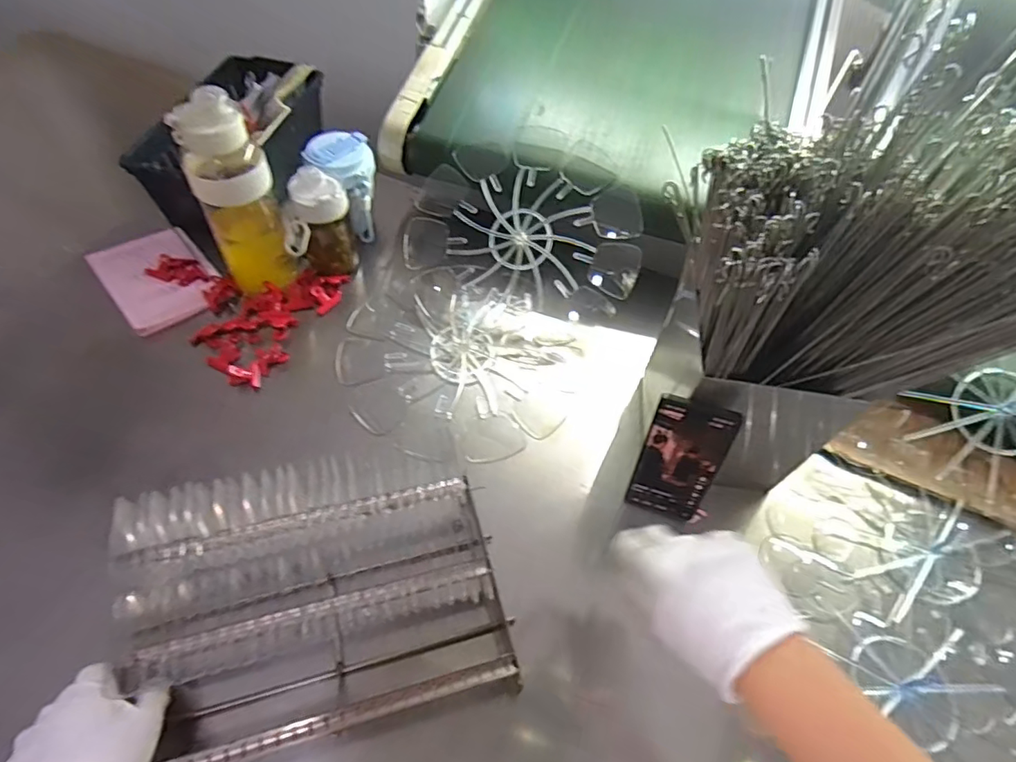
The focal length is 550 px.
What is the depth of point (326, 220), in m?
0.717
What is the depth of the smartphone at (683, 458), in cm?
56.8
